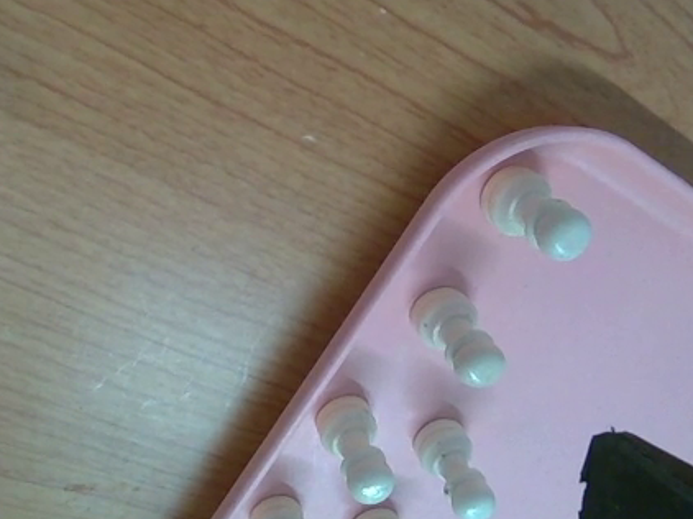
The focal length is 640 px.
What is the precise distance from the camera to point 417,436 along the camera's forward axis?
188 millimetres

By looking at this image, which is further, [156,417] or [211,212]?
[156,417]

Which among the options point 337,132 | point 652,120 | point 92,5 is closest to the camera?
point 92,5

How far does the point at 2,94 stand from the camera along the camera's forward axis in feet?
0.404

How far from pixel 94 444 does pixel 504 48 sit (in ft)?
0.466

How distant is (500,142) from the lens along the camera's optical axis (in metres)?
0.144

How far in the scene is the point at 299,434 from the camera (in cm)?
17.8

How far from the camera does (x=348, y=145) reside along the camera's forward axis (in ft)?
0.486

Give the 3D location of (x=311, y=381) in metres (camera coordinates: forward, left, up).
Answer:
(0.160, 0.009, -0.030)

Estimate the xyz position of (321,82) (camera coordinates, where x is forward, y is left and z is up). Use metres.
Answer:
(0.140, 0.006, 0.039)

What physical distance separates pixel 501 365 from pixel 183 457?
8.9 cm

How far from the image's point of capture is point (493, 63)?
0.149 m

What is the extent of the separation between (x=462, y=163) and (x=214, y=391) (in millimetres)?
86

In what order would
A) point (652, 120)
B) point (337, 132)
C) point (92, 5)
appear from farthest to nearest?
1. point (652, 120)
2. point (337, 132)
3. point (92, 5)

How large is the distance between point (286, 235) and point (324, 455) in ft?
0.224

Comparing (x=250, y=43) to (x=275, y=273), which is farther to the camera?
(x=275, y=273)

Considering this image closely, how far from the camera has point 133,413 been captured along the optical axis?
16.5 centimetres

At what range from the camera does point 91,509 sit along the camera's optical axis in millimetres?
175

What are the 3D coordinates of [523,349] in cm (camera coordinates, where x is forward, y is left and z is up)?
(18.5, -4.9, -2.5)

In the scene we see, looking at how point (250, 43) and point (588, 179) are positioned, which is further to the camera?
point (588, 179)

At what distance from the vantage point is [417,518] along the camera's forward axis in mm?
205

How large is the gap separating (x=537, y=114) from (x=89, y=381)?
128mm

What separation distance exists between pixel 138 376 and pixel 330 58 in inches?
3.59
